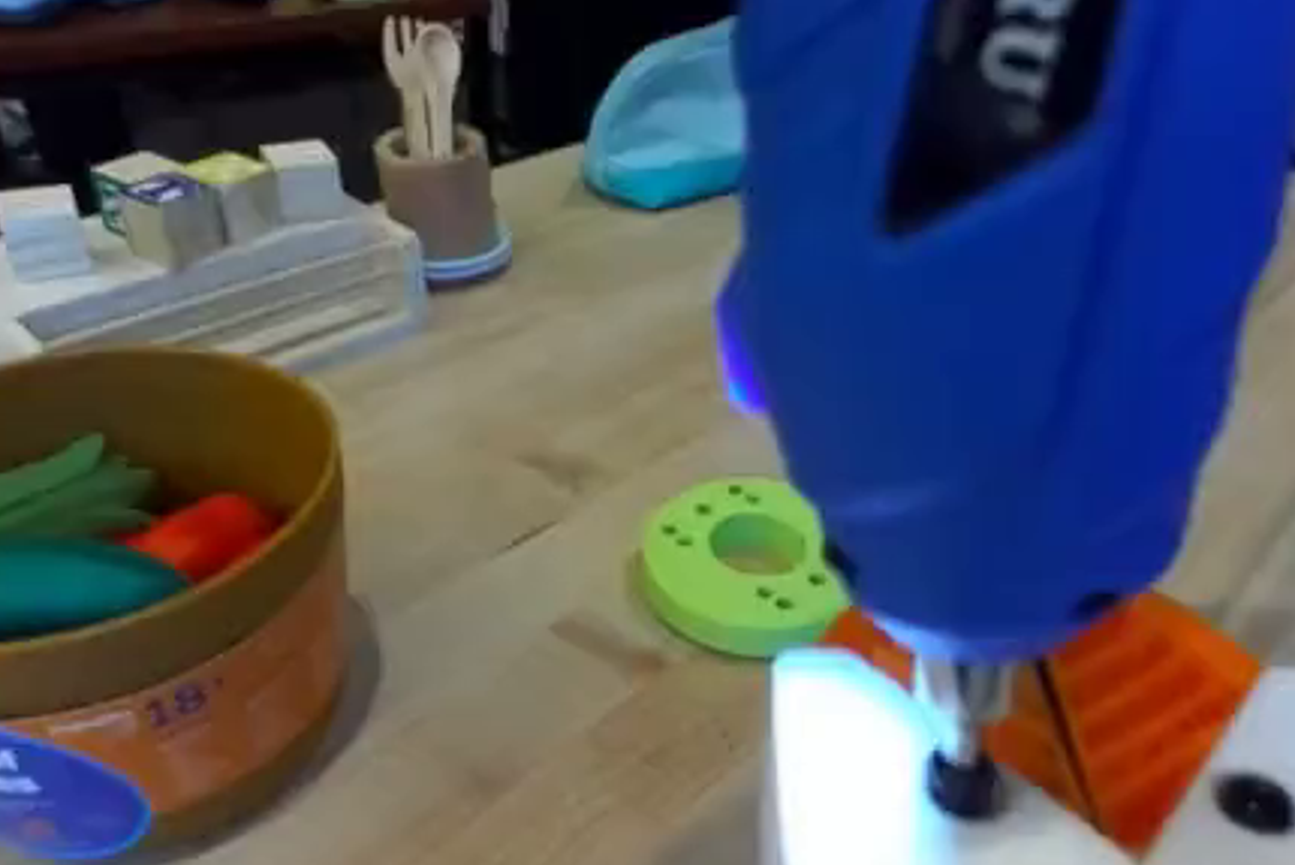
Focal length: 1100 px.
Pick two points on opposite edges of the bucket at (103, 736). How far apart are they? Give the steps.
True span ≈ 15.2 cm
Opposite edges: (31, 363), (102, 858)
Span in pixels = √((102 - 31)² + (858 - 363)²) = 500 px
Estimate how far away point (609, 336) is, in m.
0.58
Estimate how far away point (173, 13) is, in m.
1.31
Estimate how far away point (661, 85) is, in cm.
68.1
